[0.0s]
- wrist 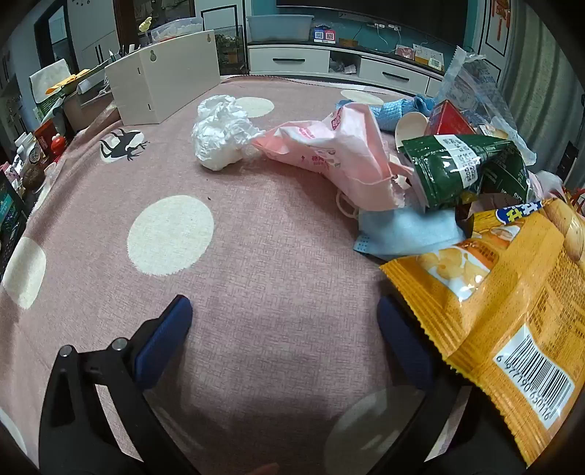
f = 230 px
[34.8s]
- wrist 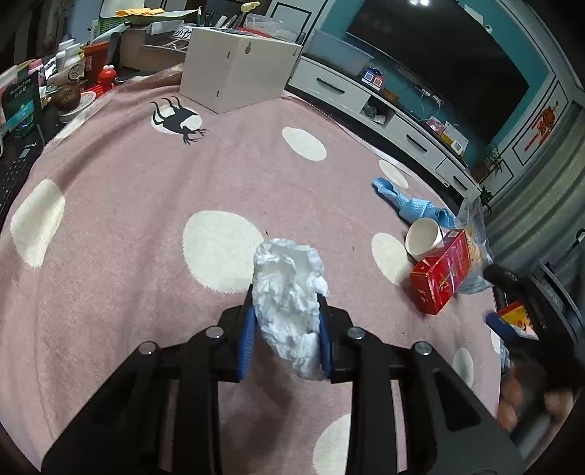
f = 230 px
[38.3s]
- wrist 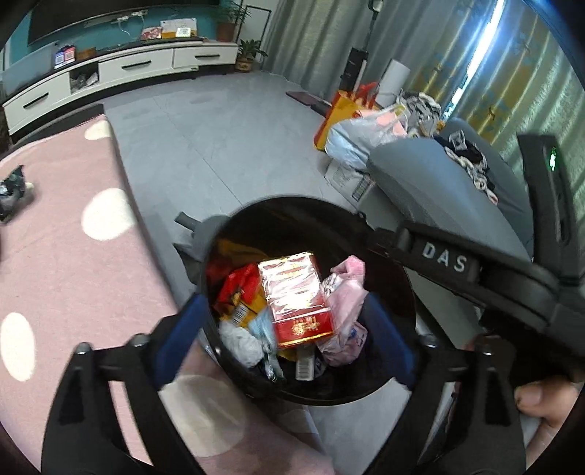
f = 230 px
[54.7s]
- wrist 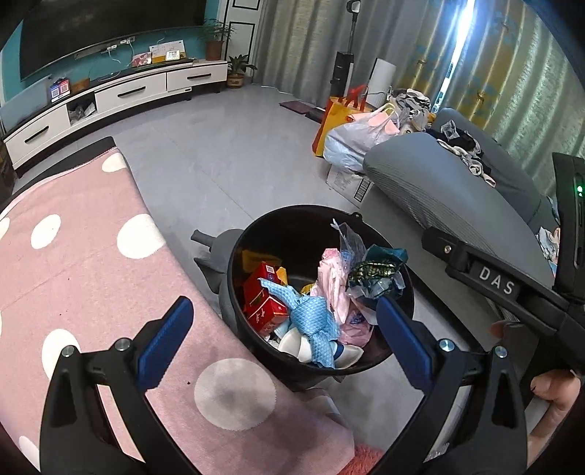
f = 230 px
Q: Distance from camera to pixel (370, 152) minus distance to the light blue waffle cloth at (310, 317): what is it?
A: About 390 mm
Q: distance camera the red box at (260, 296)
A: About 277 mm
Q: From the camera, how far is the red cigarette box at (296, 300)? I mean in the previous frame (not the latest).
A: About 218 mm
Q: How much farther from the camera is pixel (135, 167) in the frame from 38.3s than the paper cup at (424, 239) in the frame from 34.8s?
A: 521 mm
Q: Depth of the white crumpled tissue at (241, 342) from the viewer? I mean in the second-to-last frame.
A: About 222 mm
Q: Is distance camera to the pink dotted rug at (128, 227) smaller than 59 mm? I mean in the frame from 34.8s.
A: No
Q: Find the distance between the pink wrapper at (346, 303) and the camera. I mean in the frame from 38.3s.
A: About 227 mm
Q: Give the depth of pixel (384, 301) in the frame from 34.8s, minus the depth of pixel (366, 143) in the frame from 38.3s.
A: -573 mm
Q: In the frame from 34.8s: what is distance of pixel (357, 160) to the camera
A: About 338 mm
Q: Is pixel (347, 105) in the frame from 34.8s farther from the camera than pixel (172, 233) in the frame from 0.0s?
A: Yes
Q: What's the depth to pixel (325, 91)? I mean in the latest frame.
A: About 1764 mm
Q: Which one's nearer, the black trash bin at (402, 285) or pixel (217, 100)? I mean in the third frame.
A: The black trash bin at (402, 285)
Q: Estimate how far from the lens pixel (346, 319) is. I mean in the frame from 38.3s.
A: About 222 mm
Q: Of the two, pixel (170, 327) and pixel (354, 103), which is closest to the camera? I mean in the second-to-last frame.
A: Pixel (170, 327)
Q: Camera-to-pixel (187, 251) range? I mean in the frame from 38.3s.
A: About 364 mm
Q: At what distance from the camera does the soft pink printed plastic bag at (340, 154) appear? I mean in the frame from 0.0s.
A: About 104 mm
